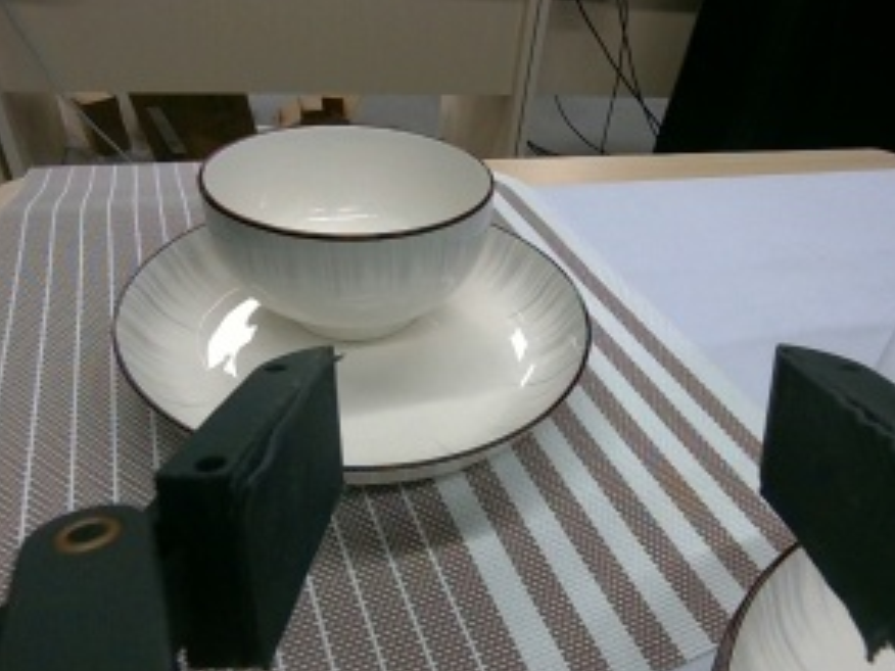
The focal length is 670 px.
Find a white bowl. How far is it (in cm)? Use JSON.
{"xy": [347, 206], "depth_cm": 30.9}
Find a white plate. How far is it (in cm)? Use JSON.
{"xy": [449, 384], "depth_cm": 27.2}
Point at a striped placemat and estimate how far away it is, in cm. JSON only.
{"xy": [534, 577], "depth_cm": 21.3}
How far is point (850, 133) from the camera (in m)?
1.442
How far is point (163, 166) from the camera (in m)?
0.461
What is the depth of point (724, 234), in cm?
43.4
